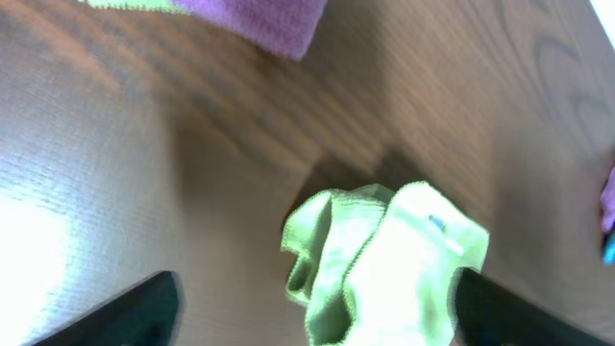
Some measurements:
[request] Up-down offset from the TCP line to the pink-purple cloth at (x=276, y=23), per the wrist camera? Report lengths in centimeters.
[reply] 7.1 cm up.
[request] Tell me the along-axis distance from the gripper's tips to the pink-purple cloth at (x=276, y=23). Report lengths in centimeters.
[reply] Roughly 9.9 cm.
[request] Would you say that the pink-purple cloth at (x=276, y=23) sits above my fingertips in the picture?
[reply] Yes.
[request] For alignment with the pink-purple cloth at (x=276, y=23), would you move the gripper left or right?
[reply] Left.
